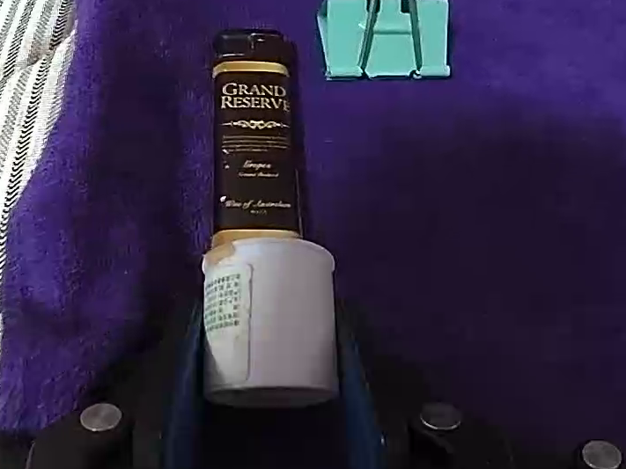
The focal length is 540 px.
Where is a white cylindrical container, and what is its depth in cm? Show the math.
Position in the image: (268, 290)
Edges: (203, 323), (334, 321)
Size in pixels = sqrt((334 - 203)^2 + (323 - 321)^2) = 131 px
True size ≈ 2.6 cm
Distance = focal length * true size / size in pixels = 540 * 2.6 / 131 = 10.7 cm
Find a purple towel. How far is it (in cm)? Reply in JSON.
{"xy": [532, 231], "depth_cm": 14.3}
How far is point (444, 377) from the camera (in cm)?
12.2
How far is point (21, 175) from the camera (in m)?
0.153
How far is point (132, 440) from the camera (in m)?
0.074
